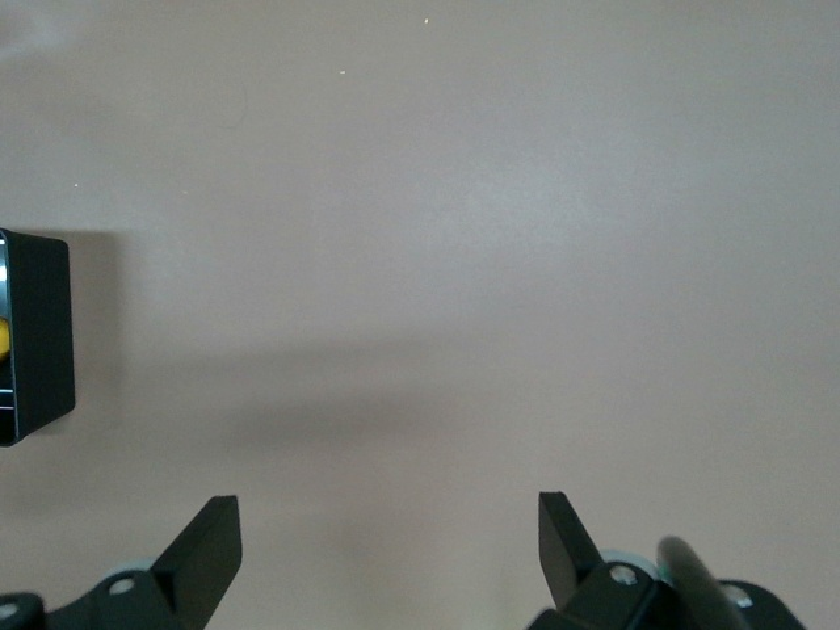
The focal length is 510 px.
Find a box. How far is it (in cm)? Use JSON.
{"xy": [36, 336], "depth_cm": 57.4}
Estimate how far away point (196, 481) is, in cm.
66.6
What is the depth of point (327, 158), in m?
0.609
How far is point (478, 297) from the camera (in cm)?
62.0
